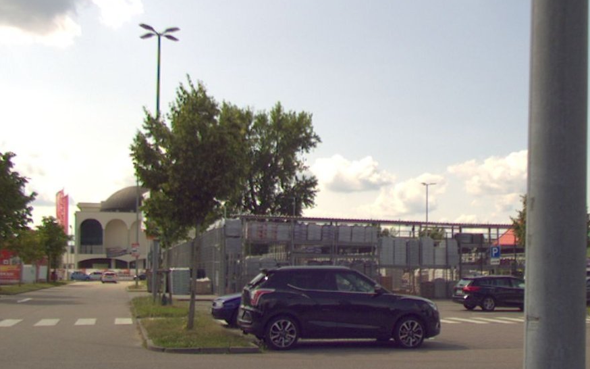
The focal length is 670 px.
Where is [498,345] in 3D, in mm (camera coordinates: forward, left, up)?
(14600, -4556, -3472)

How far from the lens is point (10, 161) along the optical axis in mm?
35049

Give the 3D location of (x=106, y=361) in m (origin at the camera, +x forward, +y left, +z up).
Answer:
(11.05, 3.09, -2.82)

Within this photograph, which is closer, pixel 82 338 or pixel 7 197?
pixel 82 338

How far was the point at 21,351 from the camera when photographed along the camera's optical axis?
12.4 meters

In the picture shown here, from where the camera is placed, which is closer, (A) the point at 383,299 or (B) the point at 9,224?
(A) the point at 383,299

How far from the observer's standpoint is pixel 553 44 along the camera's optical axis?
235cm

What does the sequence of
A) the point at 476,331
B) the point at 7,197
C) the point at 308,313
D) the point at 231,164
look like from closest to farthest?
1. the point at 308,313
2. the point at 231,164
3. the point at 476,331
4. the point at 7,197

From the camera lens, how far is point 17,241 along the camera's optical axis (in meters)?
50.5

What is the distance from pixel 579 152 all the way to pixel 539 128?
0.71 feet

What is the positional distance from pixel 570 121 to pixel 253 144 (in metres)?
14.0

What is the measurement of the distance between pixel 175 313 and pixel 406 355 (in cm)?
1144

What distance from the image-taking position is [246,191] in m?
16.3

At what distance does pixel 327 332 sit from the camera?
1262 cm

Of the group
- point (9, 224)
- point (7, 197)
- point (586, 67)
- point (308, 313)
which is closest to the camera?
point (586, 67)

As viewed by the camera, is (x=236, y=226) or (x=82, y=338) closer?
(x=82, y=338)

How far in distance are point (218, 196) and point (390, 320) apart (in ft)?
15.7

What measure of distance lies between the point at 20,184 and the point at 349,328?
2665cm

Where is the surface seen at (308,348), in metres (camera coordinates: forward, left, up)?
(13.49, -0.27, -3.24)

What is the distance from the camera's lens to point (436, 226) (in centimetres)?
4234

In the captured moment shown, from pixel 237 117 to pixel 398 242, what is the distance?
26.9m

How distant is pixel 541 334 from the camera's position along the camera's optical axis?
18013 millimetres

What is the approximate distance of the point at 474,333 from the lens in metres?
18.1
